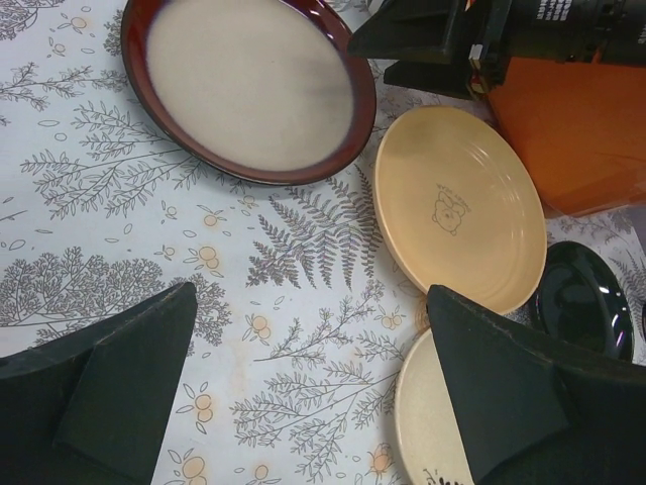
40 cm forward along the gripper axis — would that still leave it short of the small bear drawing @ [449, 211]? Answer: no
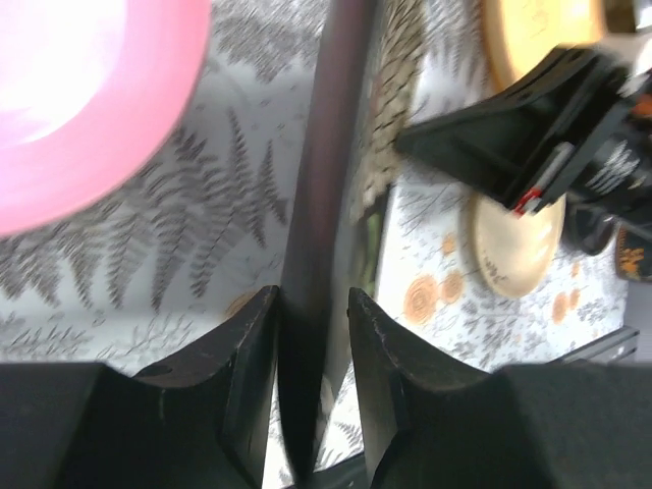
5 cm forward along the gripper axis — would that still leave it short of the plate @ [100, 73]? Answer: yes
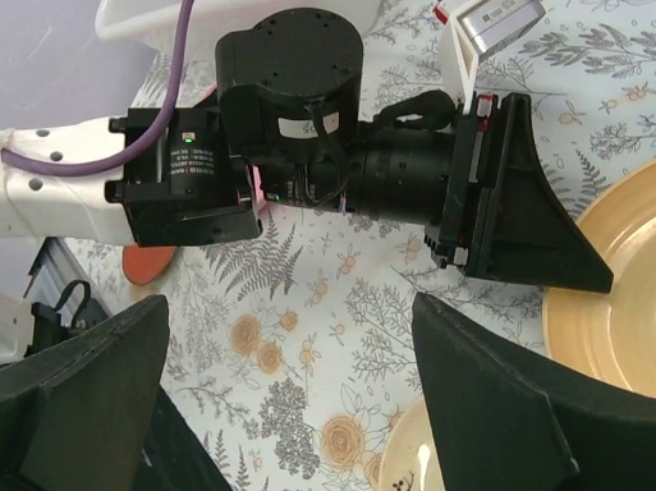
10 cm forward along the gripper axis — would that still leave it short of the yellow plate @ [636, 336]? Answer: no
